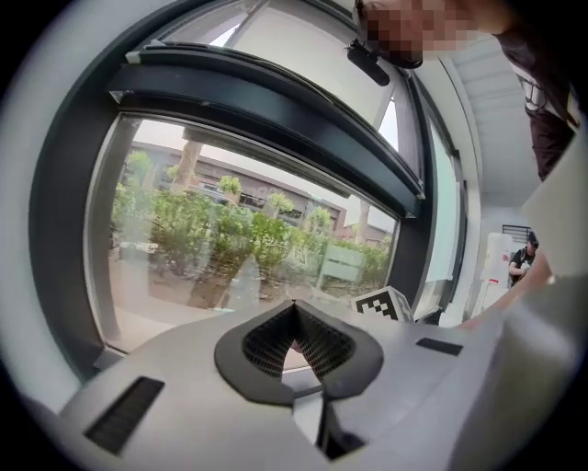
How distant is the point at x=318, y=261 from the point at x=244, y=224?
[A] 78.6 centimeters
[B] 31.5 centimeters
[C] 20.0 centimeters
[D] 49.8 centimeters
C
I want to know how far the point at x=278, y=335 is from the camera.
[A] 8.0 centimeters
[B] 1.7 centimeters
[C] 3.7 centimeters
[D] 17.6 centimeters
A
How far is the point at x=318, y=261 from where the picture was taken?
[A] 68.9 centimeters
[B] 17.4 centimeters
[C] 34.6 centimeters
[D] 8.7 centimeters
C
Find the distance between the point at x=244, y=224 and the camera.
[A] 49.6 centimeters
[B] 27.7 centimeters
B
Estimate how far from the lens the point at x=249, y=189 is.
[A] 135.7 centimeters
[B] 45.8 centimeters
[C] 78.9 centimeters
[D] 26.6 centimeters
D
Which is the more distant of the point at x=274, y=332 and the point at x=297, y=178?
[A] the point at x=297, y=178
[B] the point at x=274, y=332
A
